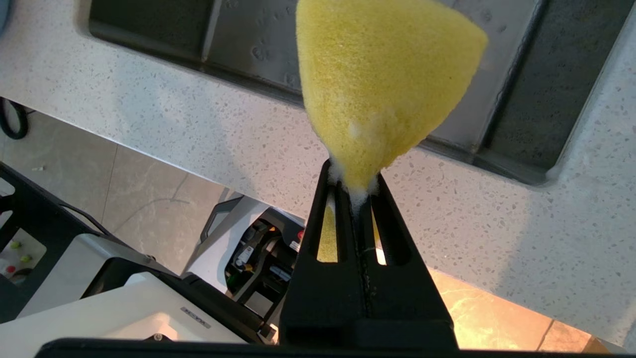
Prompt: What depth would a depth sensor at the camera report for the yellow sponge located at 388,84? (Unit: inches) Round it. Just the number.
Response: 4

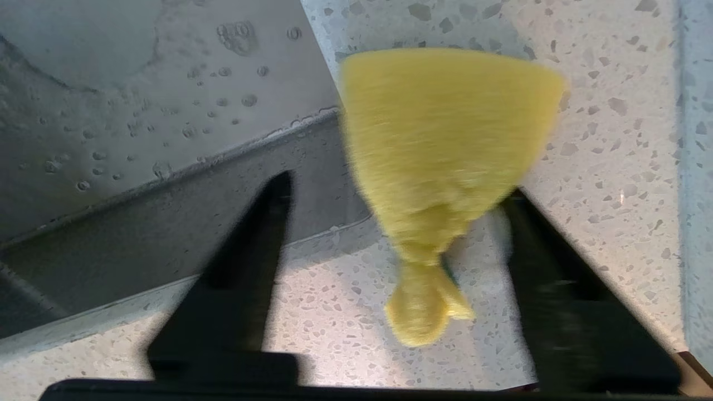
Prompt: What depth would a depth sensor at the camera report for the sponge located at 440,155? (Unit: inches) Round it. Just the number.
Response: 4

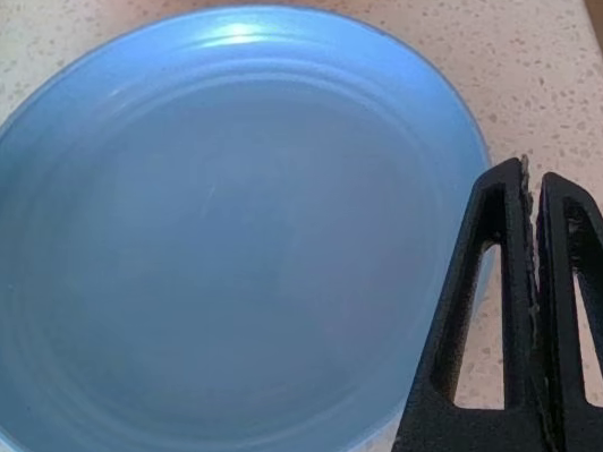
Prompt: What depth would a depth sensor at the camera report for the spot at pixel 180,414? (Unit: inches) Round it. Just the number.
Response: 11

